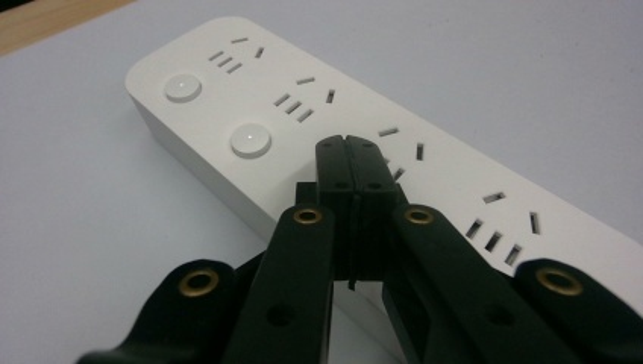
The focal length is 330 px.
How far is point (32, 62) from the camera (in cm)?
19.8
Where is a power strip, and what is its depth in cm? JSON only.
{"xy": [240, 99], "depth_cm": 13.5}
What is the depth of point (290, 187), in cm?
11.2
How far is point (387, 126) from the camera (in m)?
0.127
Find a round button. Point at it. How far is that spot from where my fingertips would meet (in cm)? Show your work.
Where the fingertips would meet: at (351, 188), depth ≈ 11.2 cm
Round button: at (250, 135), depth ≈ 12.2 cm
Ahead = object depth - fingertip depth = 12.2 - 11.2 = 1.0 cm
Right of the fingertips ≈ -3.6 cm
Down from the fingertips ≈ -1.9 cm
Total distance = sqrt(ahead^2 + right^2 + down^2) = sqrt(1.0^2 + (-3.6)^2 + (-1.9)^2) = 4.2 cm
